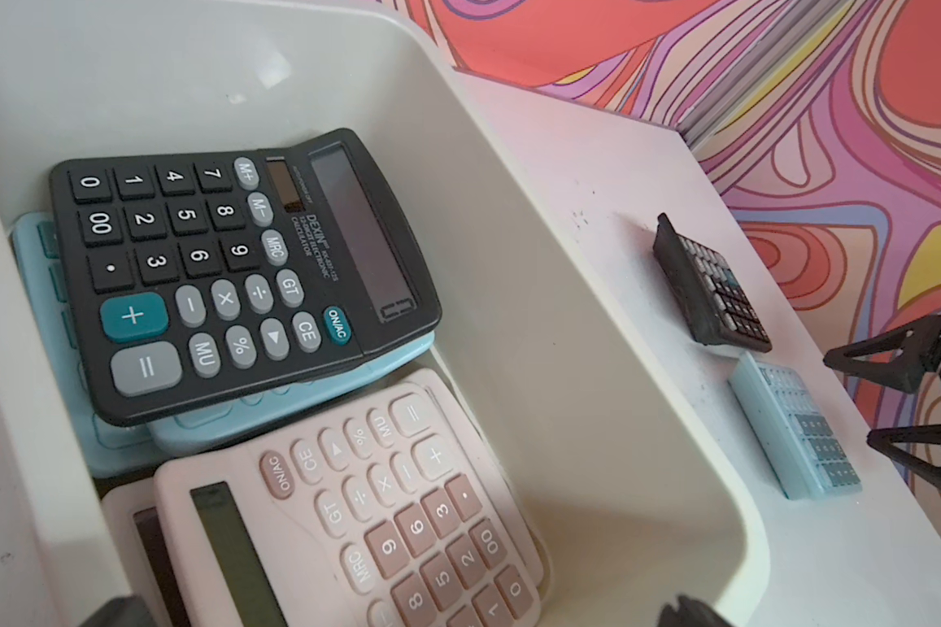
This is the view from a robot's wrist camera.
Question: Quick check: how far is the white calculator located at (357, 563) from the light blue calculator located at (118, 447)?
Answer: 0.098 meters

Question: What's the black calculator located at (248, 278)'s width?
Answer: 0.151 meters

